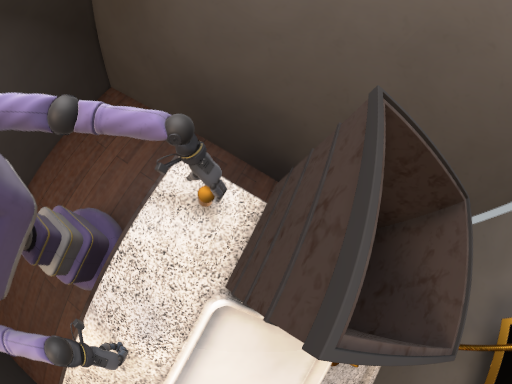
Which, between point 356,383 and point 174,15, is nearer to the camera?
point 356,383

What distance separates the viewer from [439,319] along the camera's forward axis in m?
0.25

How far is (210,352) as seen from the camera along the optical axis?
47.8cm

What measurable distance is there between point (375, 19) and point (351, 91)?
367 mm

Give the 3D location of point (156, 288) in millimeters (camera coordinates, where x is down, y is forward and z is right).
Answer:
(288, 513, -297)

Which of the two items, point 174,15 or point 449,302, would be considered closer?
point 449,302

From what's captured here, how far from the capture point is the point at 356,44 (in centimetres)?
59.3

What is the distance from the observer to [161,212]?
0.59m

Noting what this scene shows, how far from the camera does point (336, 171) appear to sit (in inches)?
12.16

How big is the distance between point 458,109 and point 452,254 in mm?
699

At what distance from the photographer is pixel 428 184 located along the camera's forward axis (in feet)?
1.21

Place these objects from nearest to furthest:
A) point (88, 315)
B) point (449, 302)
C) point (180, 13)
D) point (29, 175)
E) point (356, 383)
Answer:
point (449, 302) → point (88, 315) → point (356, 383) → point (180, 13) → point (29, 175)

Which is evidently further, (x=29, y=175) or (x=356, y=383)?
(x=29, y=175)

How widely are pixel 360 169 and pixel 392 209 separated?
0.40 meters

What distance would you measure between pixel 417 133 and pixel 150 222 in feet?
2.40

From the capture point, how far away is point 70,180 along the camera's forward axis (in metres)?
1.19

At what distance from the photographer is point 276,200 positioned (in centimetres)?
57.7

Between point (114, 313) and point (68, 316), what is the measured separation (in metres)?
1.21

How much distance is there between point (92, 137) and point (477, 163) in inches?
108.28

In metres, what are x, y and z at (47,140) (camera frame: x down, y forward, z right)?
(-0.450, 1.072, -1.820)

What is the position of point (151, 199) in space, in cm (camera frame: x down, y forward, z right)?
(2.4, 59.5, -33.4)

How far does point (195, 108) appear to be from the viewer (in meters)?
1.38

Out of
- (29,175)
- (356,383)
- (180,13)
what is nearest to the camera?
(356,383)
